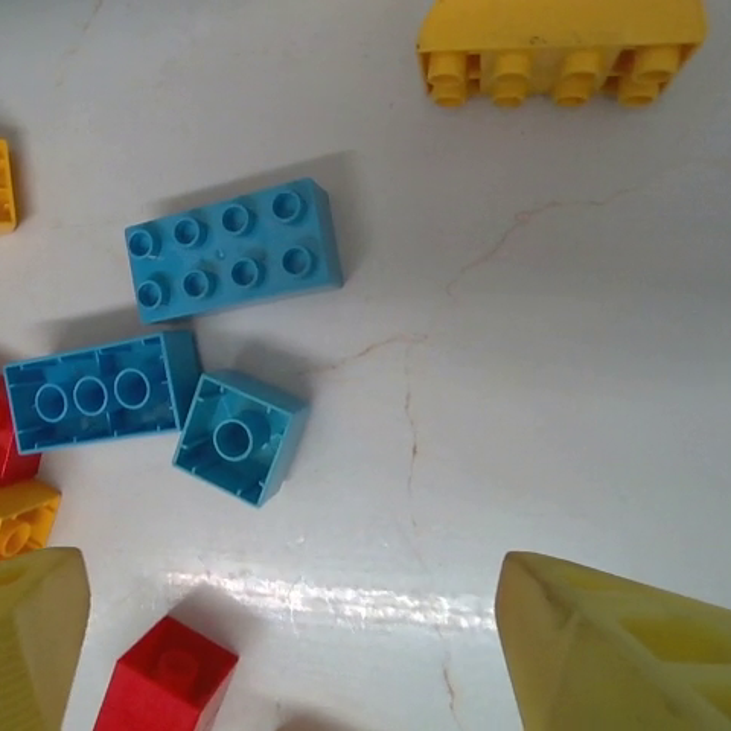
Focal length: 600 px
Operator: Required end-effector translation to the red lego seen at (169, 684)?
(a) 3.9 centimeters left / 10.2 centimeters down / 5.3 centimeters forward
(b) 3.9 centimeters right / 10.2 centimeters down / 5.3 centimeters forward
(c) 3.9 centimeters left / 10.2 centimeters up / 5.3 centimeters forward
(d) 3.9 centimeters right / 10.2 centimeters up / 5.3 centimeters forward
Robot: (a)
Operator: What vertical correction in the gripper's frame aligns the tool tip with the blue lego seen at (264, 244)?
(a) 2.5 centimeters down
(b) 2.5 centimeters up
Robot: (b)
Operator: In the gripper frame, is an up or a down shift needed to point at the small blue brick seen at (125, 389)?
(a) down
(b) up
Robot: (a)
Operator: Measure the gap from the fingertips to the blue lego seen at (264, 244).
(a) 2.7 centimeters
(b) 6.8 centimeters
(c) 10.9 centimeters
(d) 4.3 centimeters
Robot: (c)
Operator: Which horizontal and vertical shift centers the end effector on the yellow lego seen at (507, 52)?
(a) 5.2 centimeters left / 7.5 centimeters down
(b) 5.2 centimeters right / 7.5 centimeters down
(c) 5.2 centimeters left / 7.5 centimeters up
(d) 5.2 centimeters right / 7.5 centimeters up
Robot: (d)
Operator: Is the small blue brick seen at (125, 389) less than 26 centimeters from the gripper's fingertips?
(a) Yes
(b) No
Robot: (a)
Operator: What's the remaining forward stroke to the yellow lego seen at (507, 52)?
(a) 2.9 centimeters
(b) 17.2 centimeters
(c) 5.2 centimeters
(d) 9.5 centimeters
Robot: (d)
